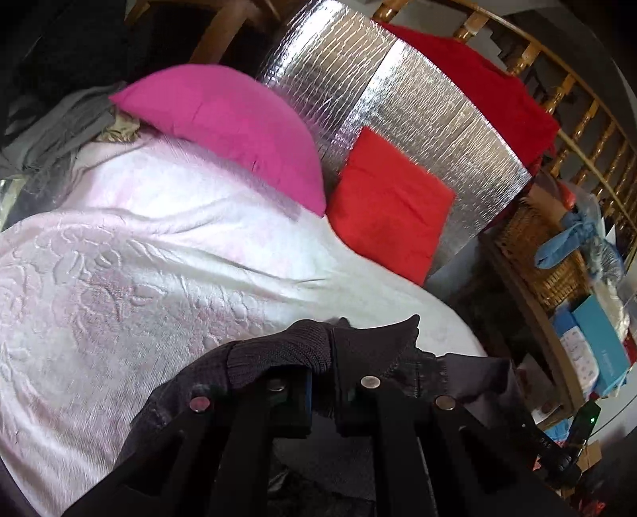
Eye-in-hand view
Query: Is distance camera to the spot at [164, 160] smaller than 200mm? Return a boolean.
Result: false
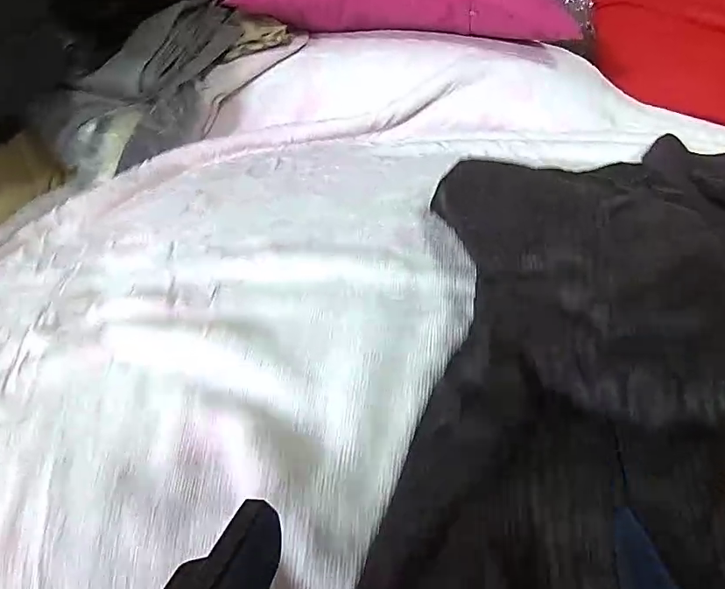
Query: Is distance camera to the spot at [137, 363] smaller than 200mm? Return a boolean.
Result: false
